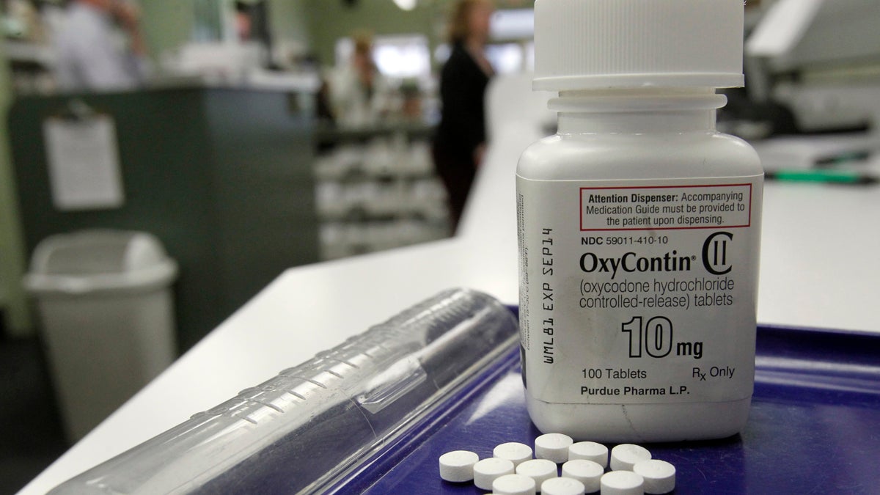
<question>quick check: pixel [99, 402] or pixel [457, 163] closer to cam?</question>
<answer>pixel [99, 402]</answer>
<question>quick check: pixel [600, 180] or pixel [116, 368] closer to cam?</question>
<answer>pixel [600, 180]</answer>
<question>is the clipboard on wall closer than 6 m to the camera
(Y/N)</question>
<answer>Y</answer>
